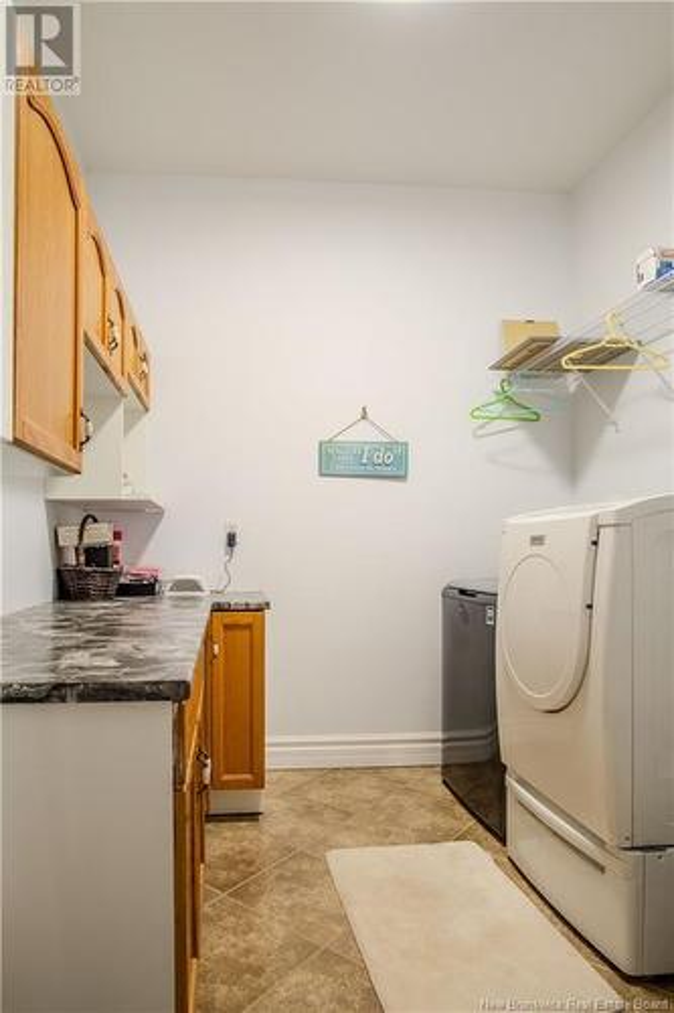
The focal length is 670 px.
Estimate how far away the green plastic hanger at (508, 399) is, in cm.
335.5
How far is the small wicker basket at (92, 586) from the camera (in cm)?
250.4
